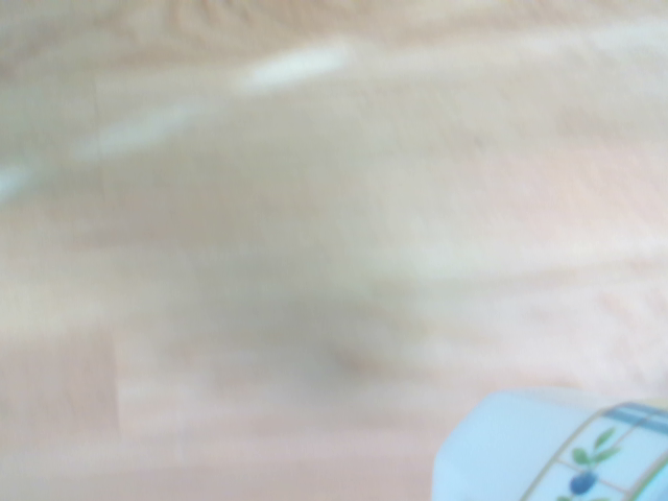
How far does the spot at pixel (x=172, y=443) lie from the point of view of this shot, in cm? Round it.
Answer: 26 centimeters
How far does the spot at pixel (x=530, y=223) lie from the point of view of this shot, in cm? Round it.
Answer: 27 centimeters
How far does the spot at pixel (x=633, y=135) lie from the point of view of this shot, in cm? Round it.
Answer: 27 centimeters
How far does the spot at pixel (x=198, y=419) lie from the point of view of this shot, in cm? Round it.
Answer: 26 centimeters
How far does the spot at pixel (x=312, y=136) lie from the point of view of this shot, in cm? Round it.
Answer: 27 centimeters
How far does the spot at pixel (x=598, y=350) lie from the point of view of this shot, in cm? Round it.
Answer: 27 centimeters
